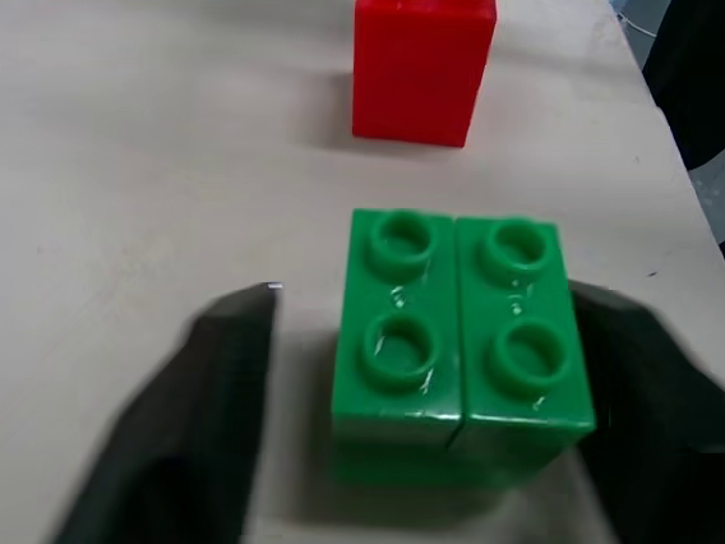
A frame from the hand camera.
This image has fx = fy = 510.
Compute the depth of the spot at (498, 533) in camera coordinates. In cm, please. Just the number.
9

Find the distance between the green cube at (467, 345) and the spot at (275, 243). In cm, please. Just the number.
6

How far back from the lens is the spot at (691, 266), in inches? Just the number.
5

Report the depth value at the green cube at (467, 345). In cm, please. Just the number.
7

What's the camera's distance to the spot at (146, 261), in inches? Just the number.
4

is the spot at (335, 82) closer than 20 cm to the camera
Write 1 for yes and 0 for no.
1

